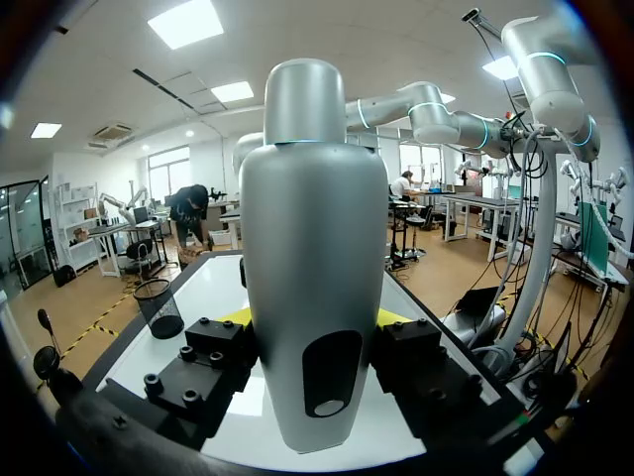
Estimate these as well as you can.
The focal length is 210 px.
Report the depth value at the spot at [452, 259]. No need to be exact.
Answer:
The spot at [452, 259] sits about 231 cm away.
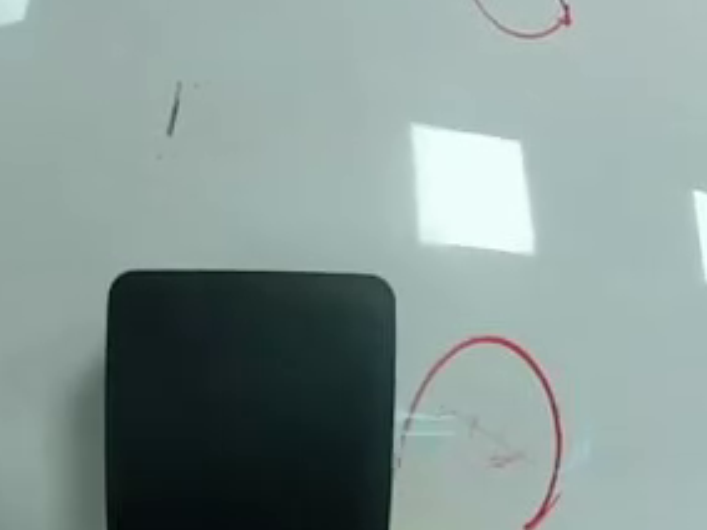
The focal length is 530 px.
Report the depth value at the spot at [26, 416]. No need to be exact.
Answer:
The spot at [26, 416] sits about 10 cm away.
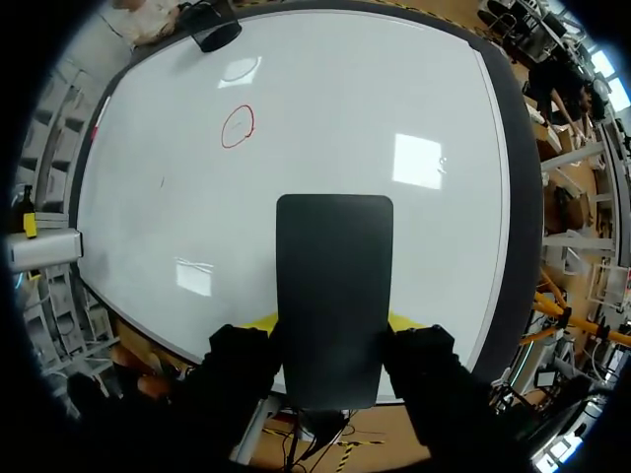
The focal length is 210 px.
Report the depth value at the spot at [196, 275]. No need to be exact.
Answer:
The spot at [196, 275] sits about 21 cm away.
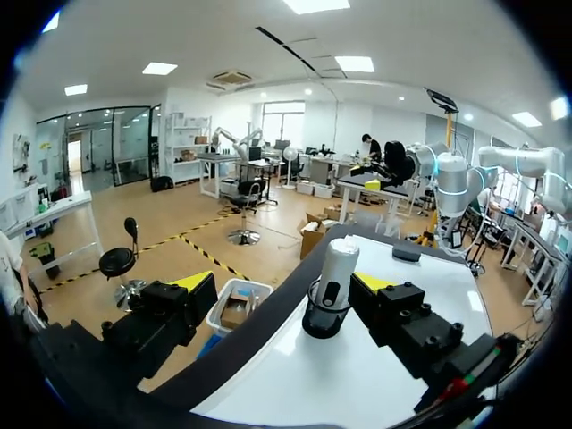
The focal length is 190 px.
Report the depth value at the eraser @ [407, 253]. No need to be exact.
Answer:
The eraser @ [407, 253] sits about 54 cm away.
